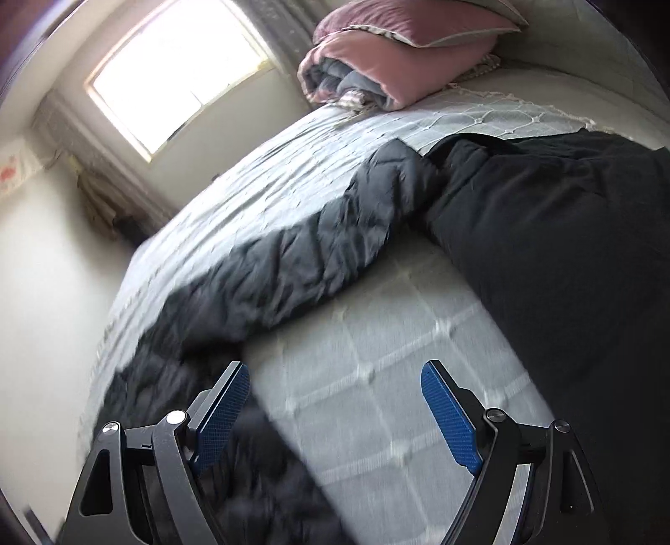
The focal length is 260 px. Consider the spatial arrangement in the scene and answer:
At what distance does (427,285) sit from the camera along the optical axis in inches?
9.00

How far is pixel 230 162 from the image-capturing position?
76.21 inches

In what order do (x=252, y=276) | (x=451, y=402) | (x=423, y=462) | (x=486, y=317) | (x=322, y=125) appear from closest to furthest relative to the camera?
(x=451, y=402) → (x=423, y=462) → (x=486, y=317) → (x=252, y=276) → (x=322, y=125)

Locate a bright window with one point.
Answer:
(176, 71)

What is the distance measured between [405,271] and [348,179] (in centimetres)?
25.8

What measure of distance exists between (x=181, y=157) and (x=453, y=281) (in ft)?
7.997

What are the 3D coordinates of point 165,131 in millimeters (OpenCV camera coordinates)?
(-1512, -1449, 1573)

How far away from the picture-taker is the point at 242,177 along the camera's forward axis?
826mm

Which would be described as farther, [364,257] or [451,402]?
[364,257]

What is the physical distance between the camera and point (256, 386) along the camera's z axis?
255 mm

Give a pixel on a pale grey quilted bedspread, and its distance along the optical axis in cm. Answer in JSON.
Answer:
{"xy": [377, 369], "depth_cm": 20.6}

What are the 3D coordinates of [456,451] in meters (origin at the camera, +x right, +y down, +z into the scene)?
(0.041, 0.053, 0.070)

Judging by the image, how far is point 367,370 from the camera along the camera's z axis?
0.687ft

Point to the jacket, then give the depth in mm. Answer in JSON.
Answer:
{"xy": [268, 268], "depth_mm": 319}

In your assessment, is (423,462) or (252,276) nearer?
(423,462)

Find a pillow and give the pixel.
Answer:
(389, 63)

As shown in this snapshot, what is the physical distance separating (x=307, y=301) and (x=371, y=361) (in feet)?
0.335

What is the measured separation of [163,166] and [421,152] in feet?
7.714

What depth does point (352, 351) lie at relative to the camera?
22.8 cm

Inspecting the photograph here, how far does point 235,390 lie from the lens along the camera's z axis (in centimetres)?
9.8

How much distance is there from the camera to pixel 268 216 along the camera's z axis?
493mm
